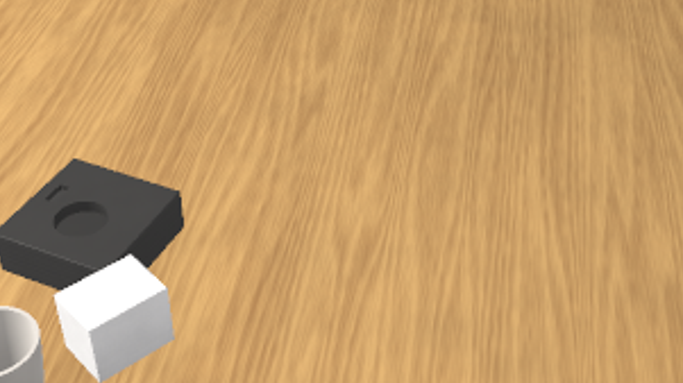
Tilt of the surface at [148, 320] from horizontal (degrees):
90°
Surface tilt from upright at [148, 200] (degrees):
90°
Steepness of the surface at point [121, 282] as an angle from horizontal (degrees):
0°
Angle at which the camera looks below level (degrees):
40°
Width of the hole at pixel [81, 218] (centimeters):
4 cm
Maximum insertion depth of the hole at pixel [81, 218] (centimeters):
1 cm
